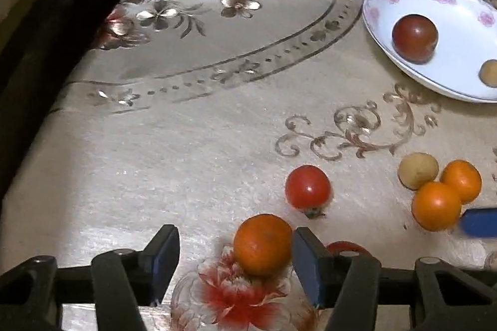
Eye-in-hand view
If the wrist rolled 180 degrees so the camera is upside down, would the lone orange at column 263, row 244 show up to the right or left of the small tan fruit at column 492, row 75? Right
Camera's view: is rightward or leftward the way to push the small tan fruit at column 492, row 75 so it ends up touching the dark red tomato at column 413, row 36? Leftward
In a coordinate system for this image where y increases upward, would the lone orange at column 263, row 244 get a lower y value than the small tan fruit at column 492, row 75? Yes
